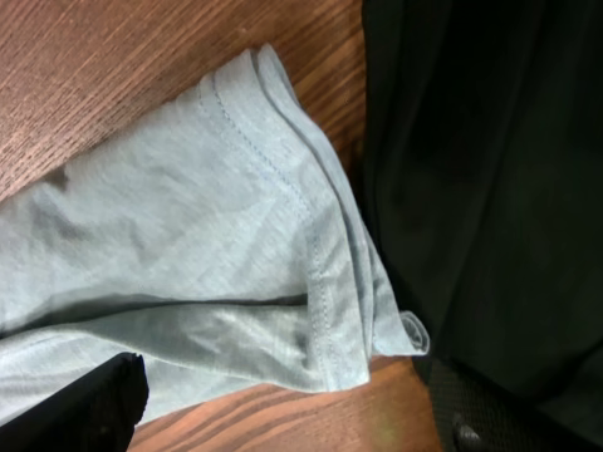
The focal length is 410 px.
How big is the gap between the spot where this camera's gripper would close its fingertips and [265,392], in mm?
150

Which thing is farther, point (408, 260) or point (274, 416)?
point (274, 416)

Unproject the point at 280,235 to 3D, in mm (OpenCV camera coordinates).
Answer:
(-9, 4, 174)

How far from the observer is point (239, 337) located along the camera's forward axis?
18.8 cm

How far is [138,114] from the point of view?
159 millimetres

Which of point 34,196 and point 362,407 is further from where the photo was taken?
point 362,407

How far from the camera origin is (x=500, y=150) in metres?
0.142

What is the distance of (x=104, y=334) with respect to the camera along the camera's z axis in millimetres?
185

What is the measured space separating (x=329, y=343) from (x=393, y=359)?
0.185 ft

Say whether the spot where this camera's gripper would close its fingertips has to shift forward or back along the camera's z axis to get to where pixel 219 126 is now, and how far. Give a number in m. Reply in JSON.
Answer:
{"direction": "forward", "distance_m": 0.041}

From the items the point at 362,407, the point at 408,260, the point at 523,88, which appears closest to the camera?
the point at 523,88

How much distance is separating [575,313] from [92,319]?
228 millimetres

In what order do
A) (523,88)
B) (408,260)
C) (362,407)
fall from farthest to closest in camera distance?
(362,407), (408,260), (523,88)

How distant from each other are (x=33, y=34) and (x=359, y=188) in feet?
0.454

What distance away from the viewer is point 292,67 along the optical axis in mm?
149

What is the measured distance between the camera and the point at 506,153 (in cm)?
15.3

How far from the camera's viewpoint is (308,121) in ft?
0.454

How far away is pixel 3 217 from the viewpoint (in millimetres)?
176

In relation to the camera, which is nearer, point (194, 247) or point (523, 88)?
point (523, 88)

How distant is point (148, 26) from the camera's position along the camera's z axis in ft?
0.476

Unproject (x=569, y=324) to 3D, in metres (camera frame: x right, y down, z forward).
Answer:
(0.127, 0.047, 0.196)

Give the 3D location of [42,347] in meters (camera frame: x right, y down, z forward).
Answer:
(-0.130, 0.061, 0.199)

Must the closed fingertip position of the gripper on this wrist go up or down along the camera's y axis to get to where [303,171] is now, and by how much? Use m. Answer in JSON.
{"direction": "up", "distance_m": 0.055}

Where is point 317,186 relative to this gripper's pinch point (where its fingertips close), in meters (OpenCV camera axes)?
(0.009, -0.050, 0.061)

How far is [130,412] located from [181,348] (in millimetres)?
99

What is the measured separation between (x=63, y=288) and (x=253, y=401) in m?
0.121

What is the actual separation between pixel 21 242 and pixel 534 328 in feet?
0.793
